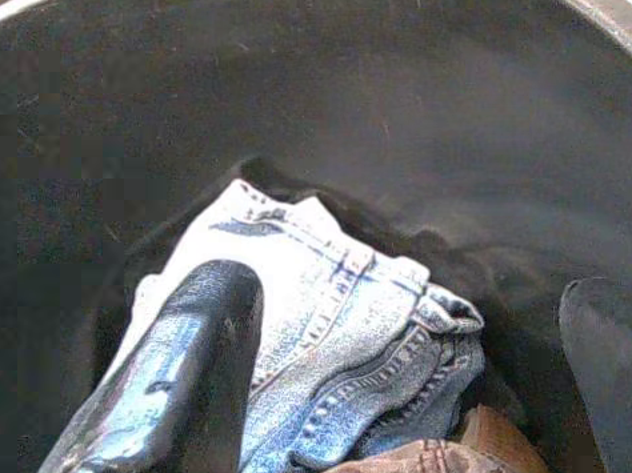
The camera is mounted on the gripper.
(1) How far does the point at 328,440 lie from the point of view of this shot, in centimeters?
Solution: roughly 26.0 cm
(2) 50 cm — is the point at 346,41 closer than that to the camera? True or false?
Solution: true
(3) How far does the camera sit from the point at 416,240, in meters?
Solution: roughly 0.338 m
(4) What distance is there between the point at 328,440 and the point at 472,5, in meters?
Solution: roughly 0.196 m
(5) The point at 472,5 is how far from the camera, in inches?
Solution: roughly 6.7 in
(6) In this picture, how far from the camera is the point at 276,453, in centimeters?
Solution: roughly 25.2 cm
